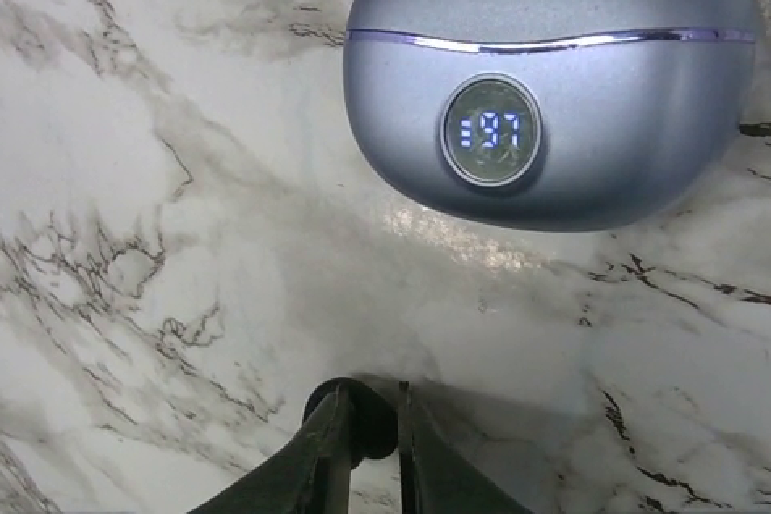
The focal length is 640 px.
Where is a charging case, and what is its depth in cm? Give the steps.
Position in the image: (543, 81)
Opposite edges: (345, 83), (749, 83)
Size in pixels = 749 - 345 = 404 px
Physical size ≈ 6.0 cm
Depth = focal length * physical size / size in pixels = 640 * 6.0 / 404 = 9.5 cm
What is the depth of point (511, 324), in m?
0.132
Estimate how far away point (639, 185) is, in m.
0.090
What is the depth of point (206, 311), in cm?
18.1
